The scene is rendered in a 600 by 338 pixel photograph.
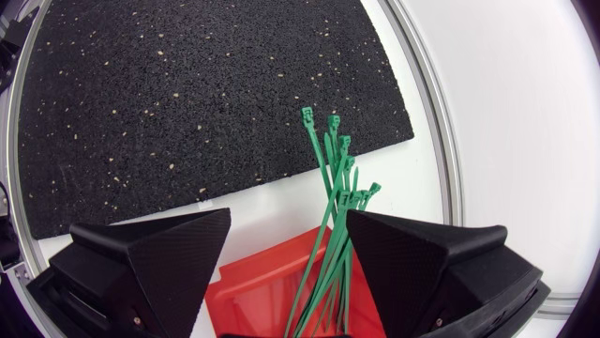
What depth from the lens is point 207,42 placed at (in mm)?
202

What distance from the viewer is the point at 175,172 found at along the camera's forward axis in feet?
0.599

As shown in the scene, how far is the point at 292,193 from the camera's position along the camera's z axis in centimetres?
23.4

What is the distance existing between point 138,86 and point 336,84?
0.763 ft

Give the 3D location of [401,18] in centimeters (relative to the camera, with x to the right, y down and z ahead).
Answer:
(22.1, -28.0, 31.6)

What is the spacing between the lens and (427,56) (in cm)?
31.6

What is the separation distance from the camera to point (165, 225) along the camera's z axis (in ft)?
0.191

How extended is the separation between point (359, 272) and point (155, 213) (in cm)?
20.6

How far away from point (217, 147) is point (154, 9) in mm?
206

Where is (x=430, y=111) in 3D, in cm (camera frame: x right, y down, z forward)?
(26.3, -8.9, 33.3)

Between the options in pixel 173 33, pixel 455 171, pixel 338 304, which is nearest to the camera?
pixel 173 33

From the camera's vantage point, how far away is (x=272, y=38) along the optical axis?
229mm

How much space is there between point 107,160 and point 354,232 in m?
0.227

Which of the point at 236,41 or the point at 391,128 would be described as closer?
the point at 236,41

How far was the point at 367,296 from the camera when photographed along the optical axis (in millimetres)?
173

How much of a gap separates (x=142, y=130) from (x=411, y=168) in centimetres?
37.2

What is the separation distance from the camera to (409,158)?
1.015ft

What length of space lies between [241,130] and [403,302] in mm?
195

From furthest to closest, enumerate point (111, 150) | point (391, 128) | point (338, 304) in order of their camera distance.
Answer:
point (391, 128) → point (338, 304) → point (111, 150)

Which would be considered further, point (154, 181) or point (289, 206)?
point (289, 206)

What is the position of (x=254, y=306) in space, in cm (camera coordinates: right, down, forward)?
(-4.3, 17.3, 20.3)

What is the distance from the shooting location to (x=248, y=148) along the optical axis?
21.0 cm

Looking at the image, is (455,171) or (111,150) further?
(455,171)
